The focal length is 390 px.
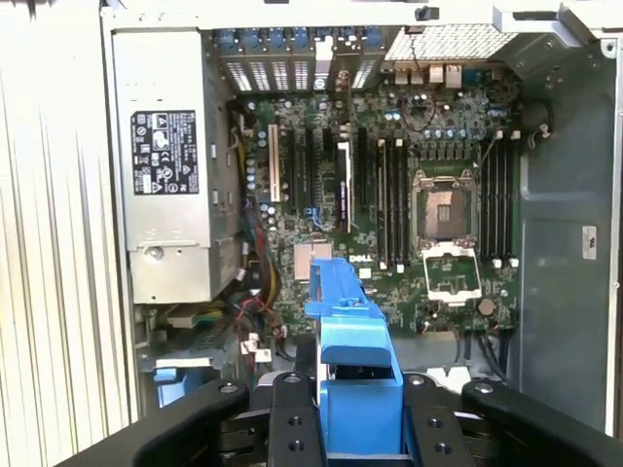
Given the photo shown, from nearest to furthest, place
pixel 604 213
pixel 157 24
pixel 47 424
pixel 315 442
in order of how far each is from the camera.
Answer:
1. pixel 315 442
2. pixel 157 24
3. pixel 604 213
4. pixel 47 424

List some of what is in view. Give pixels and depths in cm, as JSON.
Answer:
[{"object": "motherboard", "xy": [389, 195], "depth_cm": 45.3}, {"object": "disk", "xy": [352, 355], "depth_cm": 10.8}]

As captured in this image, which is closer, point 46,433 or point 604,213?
point 604,213

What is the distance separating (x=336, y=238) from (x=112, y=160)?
0.828 ft

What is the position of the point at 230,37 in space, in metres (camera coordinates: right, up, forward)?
(-0.067, 0.166, 0.316)

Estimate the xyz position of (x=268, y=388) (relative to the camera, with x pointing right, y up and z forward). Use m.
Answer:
(-0.013, -0.045, 0.115)

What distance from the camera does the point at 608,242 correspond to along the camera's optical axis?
32.5 centimetres

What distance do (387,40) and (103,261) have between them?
0.413 meters

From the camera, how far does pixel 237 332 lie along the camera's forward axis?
0.405 meters

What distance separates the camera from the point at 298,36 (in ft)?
1.051

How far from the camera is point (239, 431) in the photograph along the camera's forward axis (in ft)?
0.340

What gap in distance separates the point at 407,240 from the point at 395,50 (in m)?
0.208

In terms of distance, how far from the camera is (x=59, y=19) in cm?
45.4

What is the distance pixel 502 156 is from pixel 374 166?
155mm

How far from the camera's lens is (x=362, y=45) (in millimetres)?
333

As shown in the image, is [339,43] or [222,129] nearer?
[339,43]

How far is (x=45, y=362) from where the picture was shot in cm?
48.7

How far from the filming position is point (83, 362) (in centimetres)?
48.9
